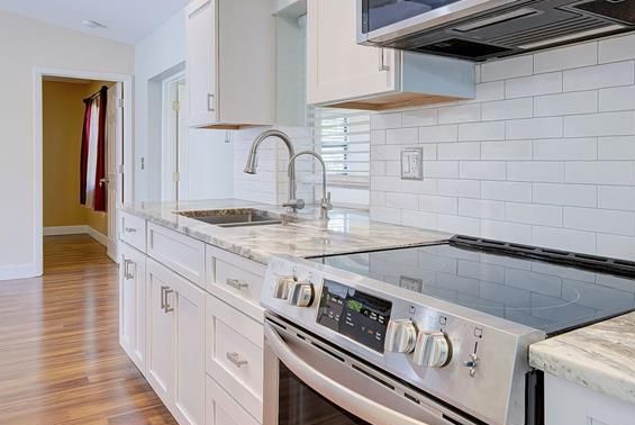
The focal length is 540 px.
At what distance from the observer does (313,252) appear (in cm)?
151

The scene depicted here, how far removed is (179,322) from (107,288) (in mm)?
3178

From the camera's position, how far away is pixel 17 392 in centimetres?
293

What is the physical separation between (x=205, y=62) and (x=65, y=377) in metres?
1.86

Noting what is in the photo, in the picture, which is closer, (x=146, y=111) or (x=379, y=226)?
(x=379, y=226)

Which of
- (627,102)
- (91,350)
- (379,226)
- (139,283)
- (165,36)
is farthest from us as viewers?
(165,36)

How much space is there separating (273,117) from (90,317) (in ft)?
7.66

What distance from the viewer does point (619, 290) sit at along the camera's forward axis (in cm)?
104

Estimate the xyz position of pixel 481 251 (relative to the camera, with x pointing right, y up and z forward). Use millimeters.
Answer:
(486, -111, 1543)

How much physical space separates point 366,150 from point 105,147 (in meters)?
5.25

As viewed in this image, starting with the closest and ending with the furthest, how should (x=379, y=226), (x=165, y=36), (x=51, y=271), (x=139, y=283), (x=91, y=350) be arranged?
(x=379, y=226), (x=139, y=283), (x=91, y=350), (x=165, y=36), (x=51, y=271)

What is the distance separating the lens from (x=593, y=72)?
1316 mm

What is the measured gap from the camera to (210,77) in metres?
2.83

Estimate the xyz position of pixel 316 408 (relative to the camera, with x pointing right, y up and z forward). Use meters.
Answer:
(0.00, -0.45, 1.27)

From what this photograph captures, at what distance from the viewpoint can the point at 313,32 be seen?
6.54 feet

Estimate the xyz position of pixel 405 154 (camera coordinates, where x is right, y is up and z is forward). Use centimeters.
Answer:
(34, 22, 201)

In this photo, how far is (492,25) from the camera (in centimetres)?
127

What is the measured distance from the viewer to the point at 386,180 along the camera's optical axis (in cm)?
212

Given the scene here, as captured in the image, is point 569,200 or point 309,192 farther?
point 309,192

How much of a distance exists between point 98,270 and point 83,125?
129 inches

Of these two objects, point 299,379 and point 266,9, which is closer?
point 299,379

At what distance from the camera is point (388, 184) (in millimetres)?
2112

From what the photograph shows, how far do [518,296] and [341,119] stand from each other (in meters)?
1.75
